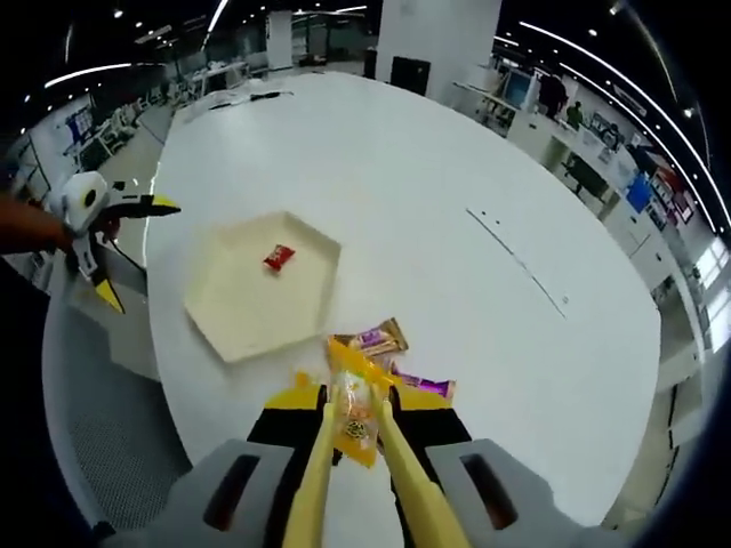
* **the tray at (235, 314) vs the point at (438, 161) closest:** tray at (235, 314)
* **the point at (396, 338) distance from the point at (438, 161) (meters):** 0.464
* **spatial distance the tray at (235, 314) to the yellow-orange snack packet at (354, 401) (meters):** 0.213
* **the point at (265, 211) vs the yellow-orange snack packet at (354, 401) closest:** yellow-orange snack packet at (354, 401)
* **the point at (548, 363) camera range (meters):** 0.262
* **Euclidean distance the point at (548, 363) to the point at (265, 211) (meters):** 0.517
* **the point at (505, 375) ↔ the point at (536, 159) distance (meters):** 2.197
